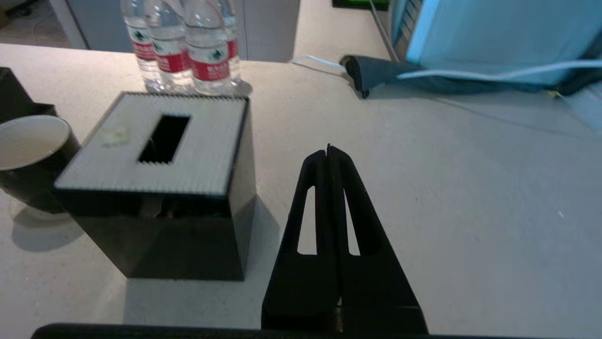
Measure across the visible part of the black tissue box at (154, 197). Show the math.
Real size ≈ 18.8 cm
Edge pixels: (152, 277), (158, 94)
Apparent size = √((158 − 152)² + (277 − 94)²) = 183 px
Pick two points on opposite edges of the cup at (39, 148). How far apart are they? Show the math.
Real size ≈ 11.3 cm
Edge pixels: (39, 115), (39, 209)
Apparent size = 209 − 115 = 94 px
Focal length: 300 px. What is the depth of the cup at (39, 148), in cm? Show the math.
Distance from the camera = focal length × real size ÷ apparent size = 300 × 11.3 ÷ 94 = 36.1 cm
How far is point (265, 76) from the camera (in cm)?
62.9
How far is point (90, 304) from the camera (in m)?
0.307
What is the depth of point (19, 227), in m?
0.364
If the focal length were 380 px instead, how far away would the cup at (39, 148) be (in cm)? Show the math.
Distance from the camera = focal length × real size ÷ apparent size = 380 × 11.3 ÷ 94 = 45.7 cm
